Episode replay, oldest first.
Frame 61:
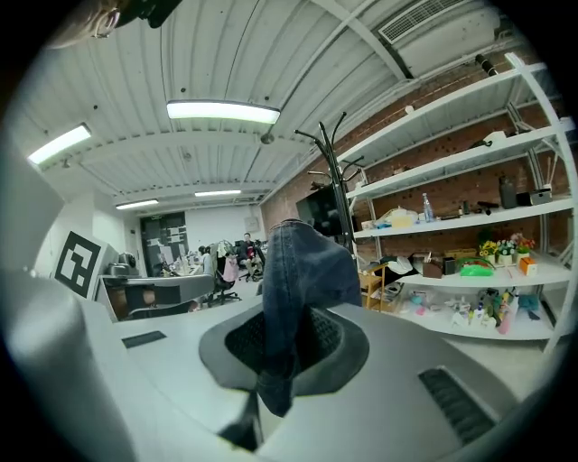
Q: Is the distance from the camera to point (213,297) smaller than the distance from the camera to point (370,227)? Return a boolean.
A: False
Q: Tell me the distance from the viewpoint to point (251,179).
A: Roughly 3.65 meters.
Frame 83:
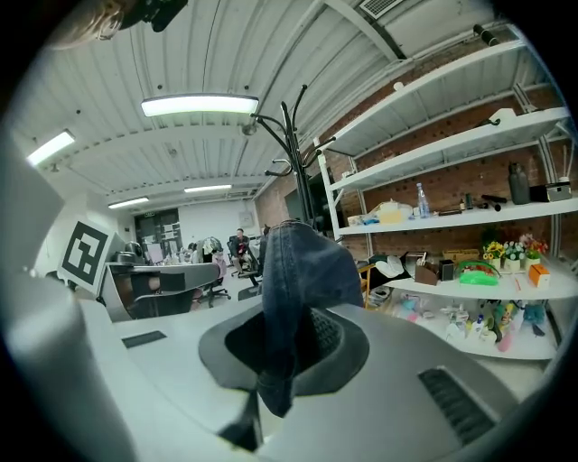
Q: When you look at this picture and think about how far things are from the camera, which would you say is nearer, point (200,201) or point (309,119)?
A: Point (309,119).
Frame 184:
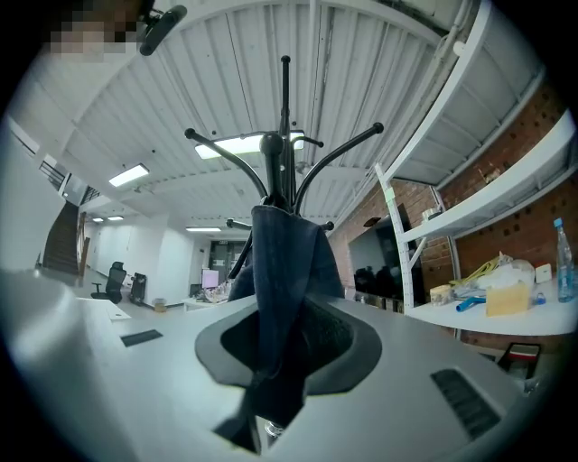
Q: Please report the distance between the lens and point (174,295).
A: Roughly 3.00 meters.
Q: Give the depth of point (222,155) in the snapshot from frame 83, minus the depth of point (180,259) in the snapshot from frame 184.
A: -1.01 meters.
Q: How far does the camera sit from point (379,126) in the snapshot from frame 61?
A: Roughly 1.33 meters.
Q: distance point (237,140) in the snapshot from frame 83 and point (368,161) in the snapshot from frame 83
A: Roughly 2.15 meters.
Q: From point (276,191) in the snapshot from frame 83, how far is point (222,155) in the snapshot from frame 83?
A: Roughly 1.59 meters.
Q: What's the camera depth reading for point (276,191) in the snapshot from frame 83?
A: Roughly 3.52 meters.
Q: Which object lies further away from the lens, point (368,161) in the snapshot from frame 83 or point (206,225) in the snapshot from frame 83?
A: Point (206,225) in the snapshot from frame 83.
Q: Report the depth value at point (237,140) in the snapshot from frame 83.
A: Roughly 2.11 meters.
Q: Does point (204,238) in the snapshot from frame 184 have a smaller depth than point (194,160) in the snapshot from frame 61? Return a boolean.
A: False
